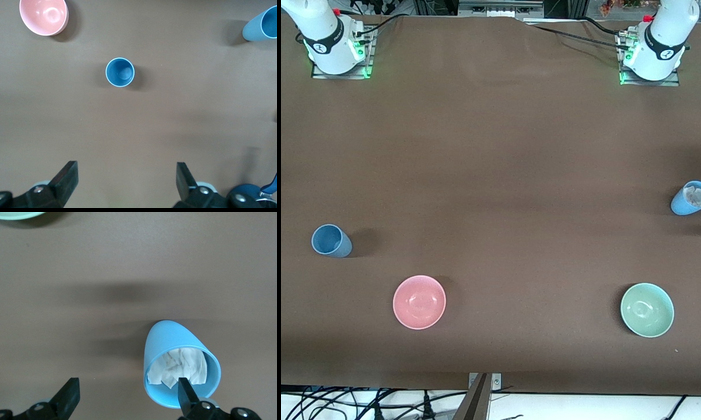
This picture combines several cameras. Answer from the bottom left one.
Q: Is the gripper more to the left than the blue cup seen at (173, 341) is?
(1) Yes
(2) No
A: 1
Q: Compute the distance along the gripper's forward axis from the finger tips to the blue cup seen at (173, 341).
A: 0.4 in
